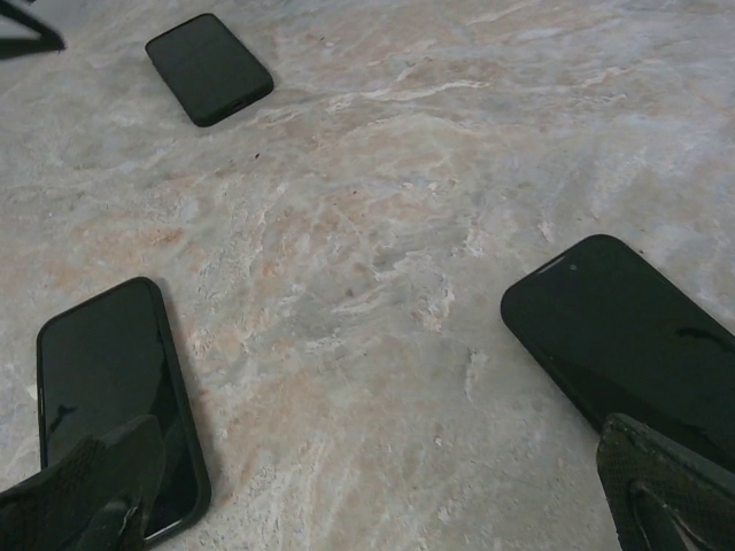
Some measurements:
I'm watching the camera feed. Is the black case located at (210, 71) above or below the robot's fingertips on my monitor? above
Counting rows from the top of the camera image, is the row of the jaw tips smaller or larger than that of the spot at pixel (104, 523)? smaller
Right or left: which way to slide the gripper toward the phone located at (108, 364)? left
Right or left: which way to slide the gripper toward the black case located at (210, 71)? left
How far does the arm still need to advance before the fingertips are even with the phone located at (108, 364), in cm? 13cm
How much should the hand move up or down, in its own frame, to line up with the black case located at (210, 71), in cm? up: 6cm
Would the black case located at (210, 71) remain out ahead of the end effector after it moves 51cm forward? no
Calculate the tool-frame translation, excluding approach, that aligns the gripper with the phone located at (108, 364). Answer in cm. left: 15cm / down: 8cm
